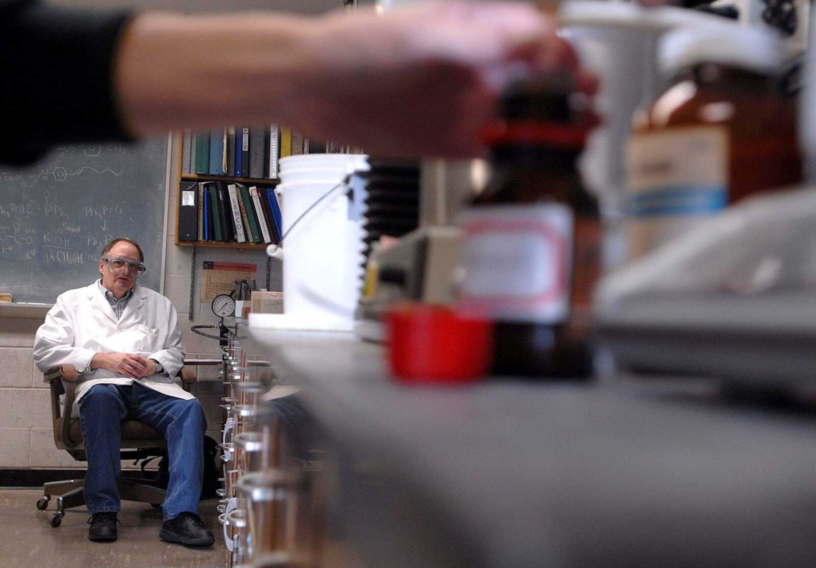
[INFO] nearer the camera, point column 541, row 341 or the white plastic bucket located at column 320, row 256: Point column 541, row 341.
[INFO] range to point column 520, row 156: 2.11 meters.
[INFO] 3D dist point column 376, row 40 to the white plastic bucket located at column 320, row 256: 1.10 meters.
[INFO] point column 520, row 156 ↔ point column 541, row 341 distance: 0.31 meters.
[INFO] point column 376, row 40 depth (from camera): 2.12 meters.
[INFO] point column 775, row 330 distance from lens: 1.87 meters.
